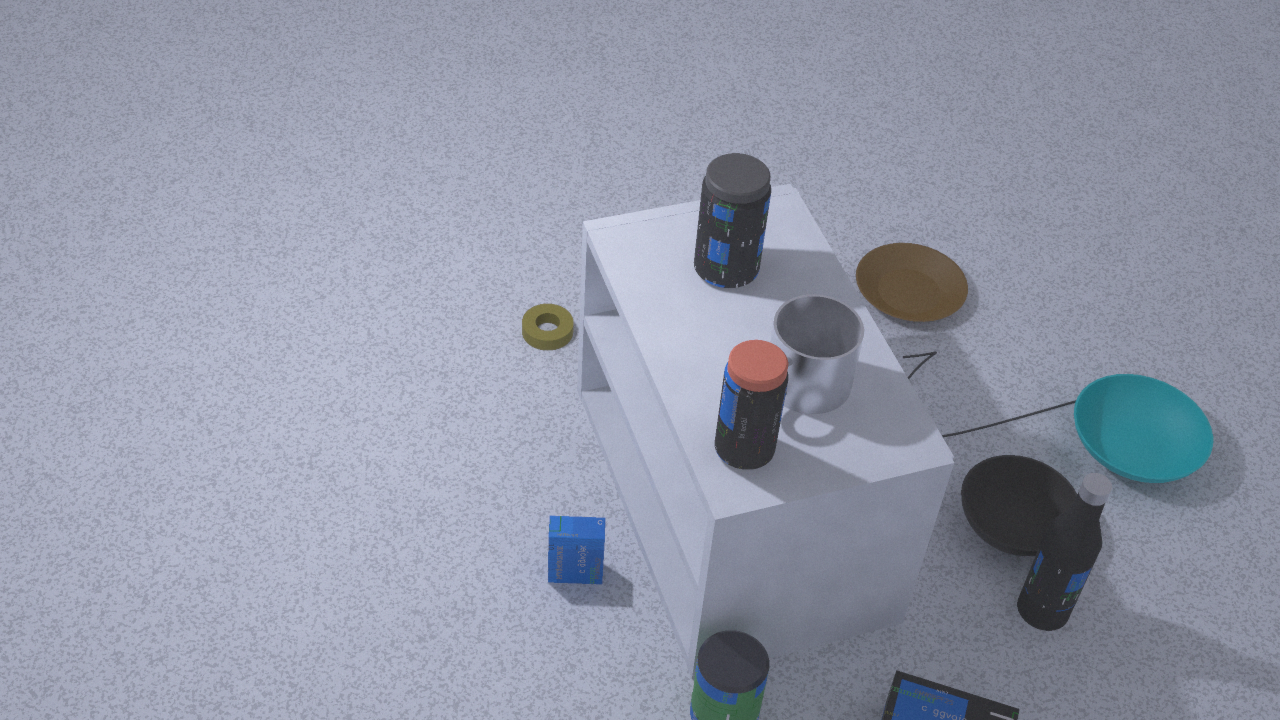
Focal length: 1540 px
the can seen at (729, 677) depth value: 5.1 ft
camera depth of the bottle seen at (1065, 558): 5.4 ft
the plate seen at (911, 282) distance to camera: 6.9 ft
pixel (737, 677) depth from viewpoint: 5.1 ft
